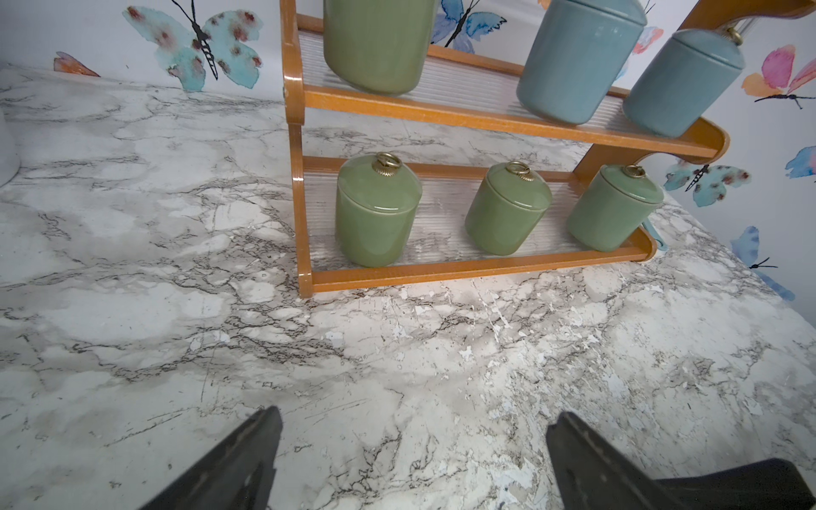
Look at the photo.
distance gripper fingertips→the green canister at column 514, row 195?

9.6in.

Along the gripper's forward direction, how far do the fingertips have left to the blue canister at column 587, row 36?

About 7.7in along the axis.

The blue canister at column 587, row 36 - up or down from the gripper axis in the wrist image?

Direction: up.

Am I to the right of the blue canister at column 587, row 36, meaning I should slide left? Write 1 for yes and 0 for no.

0

